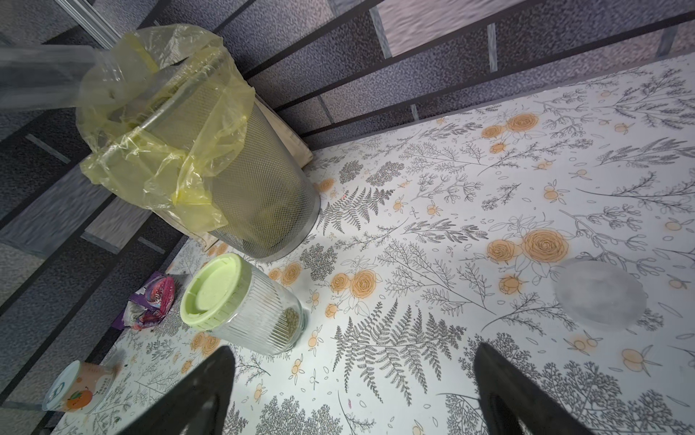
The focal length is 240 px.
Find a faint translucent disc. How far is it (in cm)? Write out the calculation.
Pixel: (597, 294)
Edge pixels: (593, 329), (606, 263)
Size in pixels = √((606 − 593)² + (329 − 263)²) = 67 px
Real size ≈ 6.2 cm
Distance = focal length × real size / size in pixels = 240 × 6.2 / 67 = 22.2 cm
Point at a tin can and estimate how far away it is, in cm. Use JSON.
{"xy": [75, 388], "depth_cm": 44.2}
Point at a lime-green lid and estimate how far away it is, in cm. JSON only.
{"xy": [215, 287], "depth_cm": 27.3}
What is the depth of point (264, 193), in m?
0.39
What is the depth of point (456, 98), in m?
0.49
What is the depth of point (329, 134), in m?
0.65
